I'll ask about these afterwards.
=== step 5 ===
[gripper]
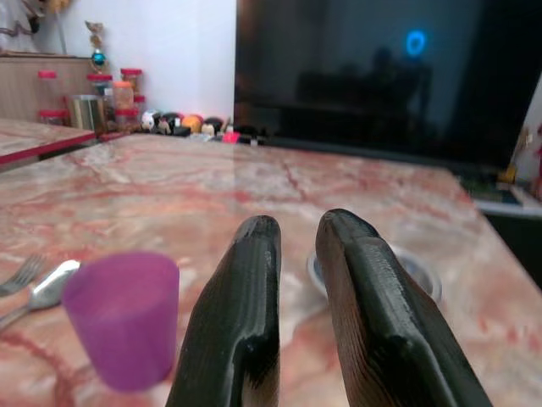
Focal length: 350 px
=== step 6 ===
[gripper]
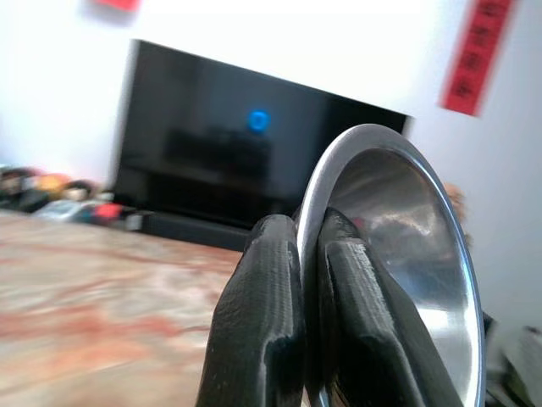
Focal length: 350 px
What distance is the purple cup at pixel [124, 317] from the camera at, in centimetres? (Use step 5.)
21.1 cm
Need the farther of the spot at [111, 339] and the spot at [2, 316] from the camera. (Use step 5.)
The spot at [2, 316]
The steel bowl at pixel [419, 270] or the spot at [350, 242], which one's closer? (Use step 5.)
The spot at [350, 242]
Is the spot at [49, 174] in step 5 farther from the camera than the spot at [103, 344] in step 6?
Yes
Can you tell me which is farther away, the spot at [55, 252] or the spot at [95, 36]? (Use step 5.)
The spot at [95, 36]
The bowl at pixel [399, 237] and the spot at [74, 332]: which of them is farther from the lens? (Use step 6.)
The spot at [74, 332]
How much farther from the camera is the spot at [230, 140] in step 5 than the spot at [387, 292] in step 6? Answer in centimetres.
131.4 cm
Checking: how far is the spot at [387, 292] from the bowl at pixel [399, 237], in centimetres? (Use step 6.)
12.4 cm
